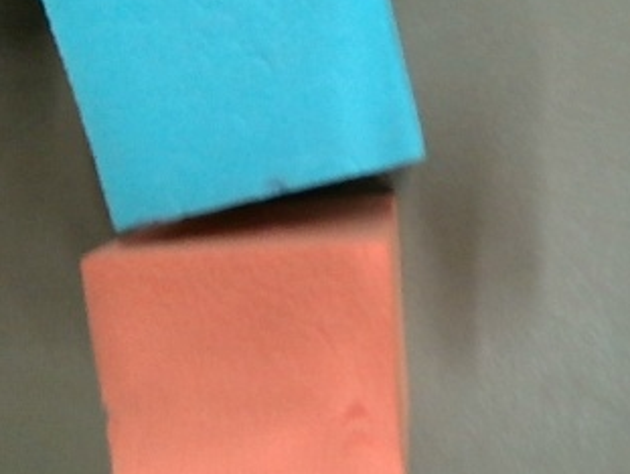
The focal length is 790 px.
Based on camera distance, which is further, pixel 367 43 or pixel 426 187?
pixel 426 187

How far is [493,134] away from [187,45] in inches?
3.37

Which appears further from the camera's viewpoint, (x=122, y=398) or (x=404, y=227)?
(x=404, y=227)

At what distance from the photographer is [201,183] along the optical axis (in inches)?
5.95

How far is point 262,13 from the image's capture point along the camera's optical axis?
14.5 cm

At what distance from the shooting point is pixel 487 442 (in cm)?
21.3

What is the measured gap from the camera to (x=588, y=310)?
0.20 metres

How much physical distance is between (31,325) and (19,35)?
76 mm

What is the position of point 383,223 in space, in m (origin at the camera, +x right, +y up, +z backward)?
(0.014, 0.003, -0.155)

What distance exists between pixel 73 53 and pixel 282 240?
2.03 inches

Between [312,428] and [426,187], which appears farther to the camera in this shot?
[426,187]

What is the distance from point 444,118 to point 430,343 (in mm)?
60

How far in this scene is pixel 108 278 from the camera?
0.473 feet

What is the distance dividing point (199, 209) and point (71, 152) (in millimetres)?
71

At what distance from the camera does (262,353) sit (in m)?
0.14

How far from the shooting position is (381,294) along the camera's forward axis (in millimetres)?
140

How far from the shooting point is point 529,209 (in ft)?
0.66

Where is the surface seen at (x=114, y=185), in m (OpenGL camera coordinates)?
(-0.038, 0.010, -0.153)

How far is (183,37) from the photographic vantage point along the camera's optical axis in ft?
0.48

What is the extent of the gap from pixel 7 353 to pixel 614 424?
0.551ft

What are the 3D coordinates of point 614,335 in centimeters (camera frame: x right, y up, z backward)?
(8.1, -2.6, -20.4)
